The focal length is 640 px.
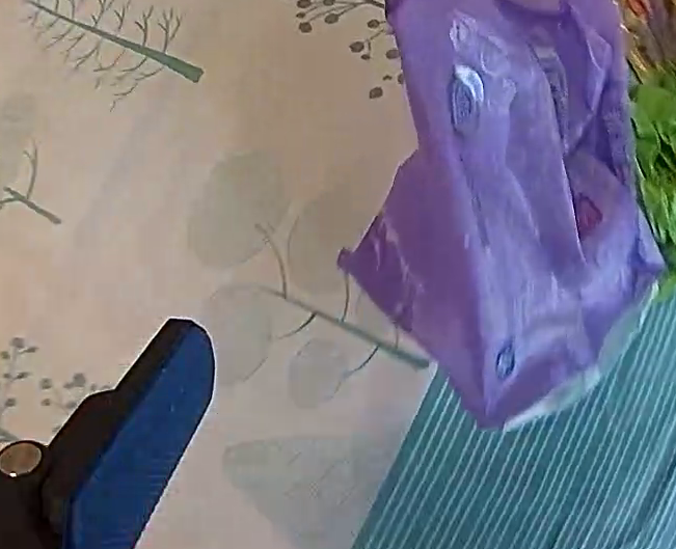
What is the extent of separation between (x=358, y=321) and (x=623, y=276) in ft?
0.312

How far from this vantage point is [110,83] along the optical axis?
0.240 metres

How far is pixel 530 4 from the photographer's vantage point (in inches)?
6.87

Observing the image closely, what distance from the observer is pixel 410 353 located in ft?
0.761

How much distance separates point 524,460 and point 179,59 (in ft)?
0.674

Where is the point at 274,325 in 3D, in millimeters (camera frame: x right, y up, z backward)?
(-23, -19, -232)

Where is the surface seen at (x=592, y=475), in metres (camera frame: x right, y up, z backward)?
(0.095, -0.083, -0.229)

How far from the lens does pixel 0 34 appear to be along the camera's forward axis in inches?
9.47

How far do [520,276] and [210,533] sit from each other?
0.147m

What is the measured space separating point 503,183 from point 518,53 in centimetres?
3.9

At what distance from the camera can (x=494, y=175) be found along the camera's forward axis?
169 mm

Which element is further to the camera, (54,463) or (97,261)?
(97,261)

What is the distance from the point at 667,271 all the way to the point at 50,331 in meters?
0.234

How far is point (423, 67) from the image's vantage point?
15.5 cm

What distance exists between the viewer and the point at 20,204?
0.765ft

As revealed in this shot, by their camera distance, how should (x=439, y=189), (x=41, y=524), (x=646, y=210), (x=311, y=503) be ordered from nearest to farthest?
(x=41, y=524) < (x=439, y=189) < (x=646, y=210) < (x=311, y=503)

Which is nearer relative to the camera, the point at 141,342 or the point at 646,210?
the point at 646,210

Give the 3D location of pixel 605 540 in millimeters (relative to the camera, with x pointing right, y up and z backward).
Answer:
(101, -111, -226)

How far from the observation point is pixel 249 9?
0.805 feet

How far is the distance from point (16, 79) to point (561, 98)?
0.217 m

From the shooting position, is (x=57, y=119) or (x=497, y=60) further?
(x=57, y=119)

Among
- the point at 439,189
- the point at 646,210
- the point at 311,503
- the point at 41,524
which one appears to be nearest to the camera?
the point at 41,524

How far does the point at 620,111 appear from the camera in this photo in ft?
0.617
